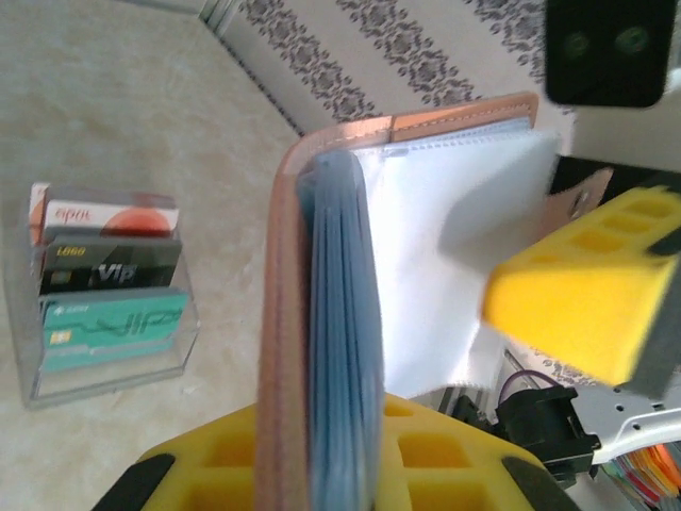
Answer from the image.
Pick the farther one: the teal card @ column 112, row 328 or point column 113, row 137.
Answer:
point column 113, row 137
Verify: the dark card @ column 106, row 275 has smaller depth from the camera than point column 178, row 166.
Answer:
yes
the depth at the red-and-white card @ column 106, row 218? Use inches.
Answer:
11.2 inches
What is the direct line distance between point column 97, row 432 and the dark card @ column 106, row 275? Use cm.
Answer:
10.4 centimetres
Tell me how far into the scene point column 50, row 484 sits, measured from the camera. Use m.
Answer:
0.242 metres
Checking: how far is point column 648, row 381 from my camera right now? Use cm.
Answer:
10.6 centimetres
